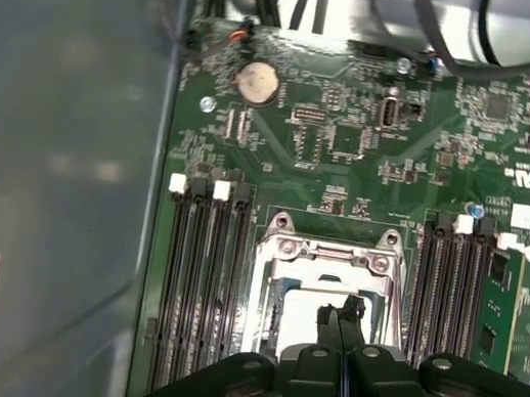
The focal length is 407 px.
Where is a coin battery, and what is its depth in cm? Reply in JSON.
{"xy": [259, 83], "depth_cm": 20.2}
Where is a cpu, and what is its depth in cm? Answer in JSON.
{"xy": [296, 321], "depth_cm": 19.7}
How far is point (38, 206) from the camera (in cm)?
11.4
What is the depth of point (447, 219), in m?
0.198
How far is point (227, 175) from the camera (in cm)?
20.6
